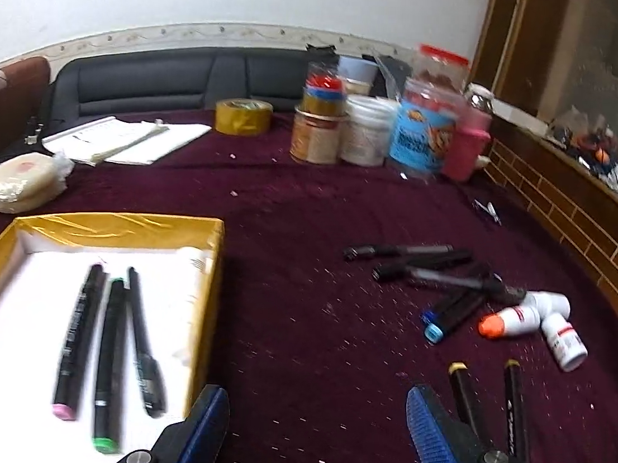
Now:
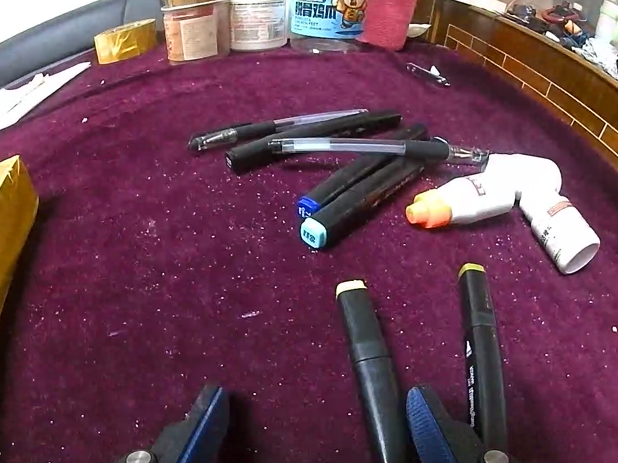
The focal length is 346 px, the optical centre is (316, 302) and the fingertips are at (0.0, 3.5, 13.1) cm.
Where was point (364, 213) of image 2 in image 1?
[457, 324]
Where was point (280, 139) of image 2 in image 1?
[409, 266]
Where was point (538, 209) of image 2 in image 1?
[552, 330]
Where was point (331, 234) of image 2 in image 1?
[444, 335]
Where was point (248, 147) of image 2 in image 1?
[389, 267]
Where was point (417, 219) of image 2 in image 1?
[485, 331]
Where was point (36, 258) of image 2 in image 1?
[237, 306]
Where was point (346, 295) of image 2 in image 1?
[458, 371]
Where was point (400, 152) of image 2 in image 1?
[478, 287]
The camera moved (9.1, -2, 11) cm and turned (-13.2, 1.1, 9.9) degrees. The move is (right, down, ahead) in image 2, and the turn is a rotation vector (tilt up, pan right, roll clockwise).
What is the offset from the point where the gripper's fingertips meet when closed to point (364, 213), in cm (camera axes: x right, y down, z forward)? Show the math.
In image 1: (457, 324)
Lens distortion: too large to triangulate
Depth ≈ 17.5 cm
Right of the camera = (x − centre x) × depth / focal length = (364 − 316) × 17.5 / 346 = 2.4 cm
Down from the camera = (y − centre y) × depth / focal length = (213 − 302) × 17.5 / 346 = -4.5 cm
From the fingertips = (right, down, depth) − fingertips = (2.4, -4.5, 17.5) − (0.0, 3.5, 13.1) = (2.4, -8.0, 4.4) cm
Is that point where the fingertips would close? no
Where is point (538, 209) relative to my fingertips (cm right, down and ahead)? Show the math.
In image 1: (552, 330)
Lens distortion: too large to triangulate
Depth ≈ 17.6 cm
Right of the camera ≈ 13.8 cm
Down from the camera ≈ -5.8 cm
From the fingertips = (right, down, depth) − fingertips = (13.8, -5.8, 17.6) − (0.0, 3.5, 13.1) = (13.8, -9.3, 4.5) cm
Is that point where the fingertips would close? no
